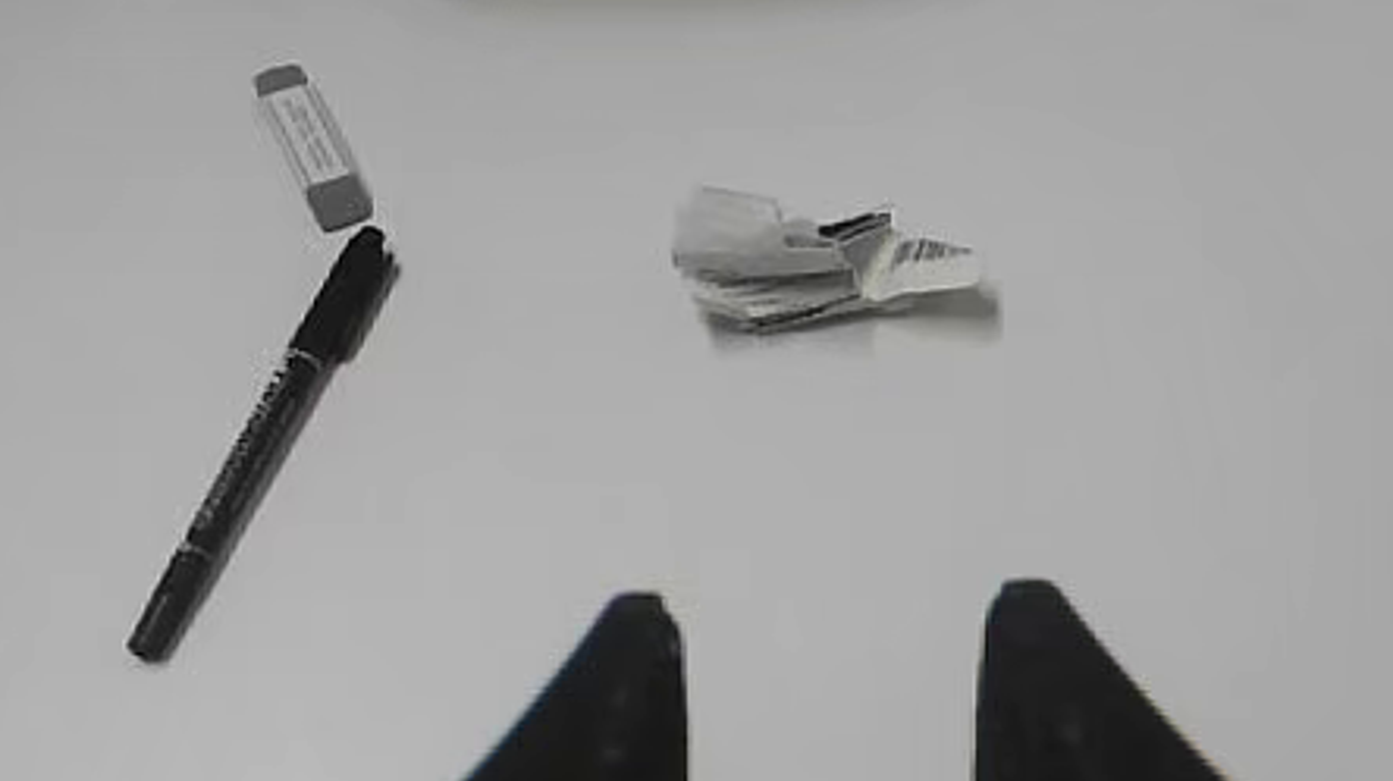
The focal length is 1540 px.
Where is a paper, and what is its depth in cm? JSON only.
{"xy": [763, 268], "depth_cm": 41.5}
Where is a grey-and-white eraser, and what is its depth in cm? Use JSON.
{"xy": [296, 111], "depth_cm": 44.9}
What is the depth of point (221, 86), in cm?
46.6
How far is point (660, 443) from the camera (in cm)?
39.4
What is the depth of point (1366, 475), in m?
0.397
